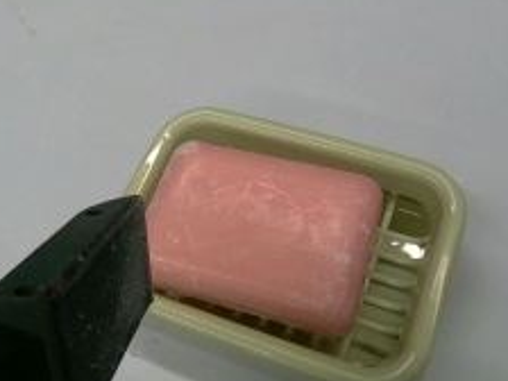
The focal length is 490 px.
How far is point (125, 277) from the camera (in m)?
0.087
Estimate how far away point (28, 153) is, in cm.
24.0
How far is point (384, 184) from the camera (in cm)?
18.7
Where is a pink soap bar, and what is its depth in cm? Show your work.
Position in the image: (261, 221)
Edge pixels: (240, 308), (278, 159)
Size in the image = √((278 − 240)² + (308 − 159)²) = 154 px
Real size ≈ 5.2 cm
Depth = focal length × real size / size in the image = 490 × 5.2 / 154 = 16.5 cm
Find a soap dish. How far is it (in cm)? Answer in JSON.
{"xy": [363, 368], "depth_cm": 15.1}
